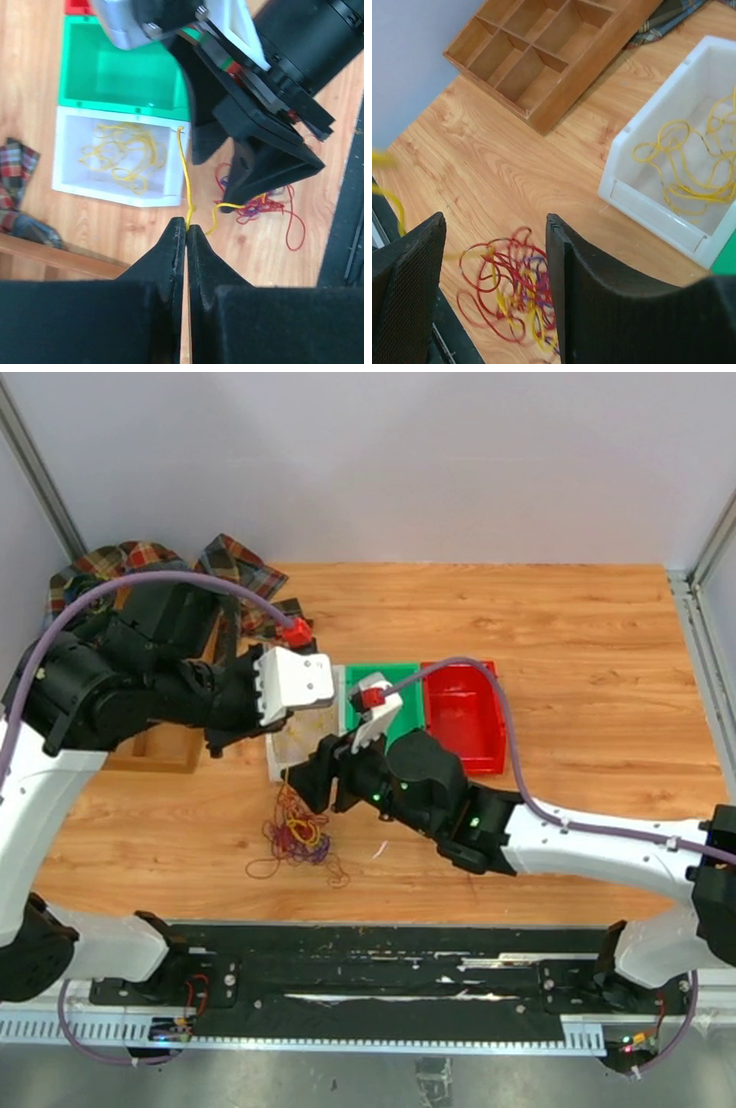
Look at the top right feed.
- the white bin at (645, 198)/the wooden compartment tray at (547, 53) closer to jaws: the white bin
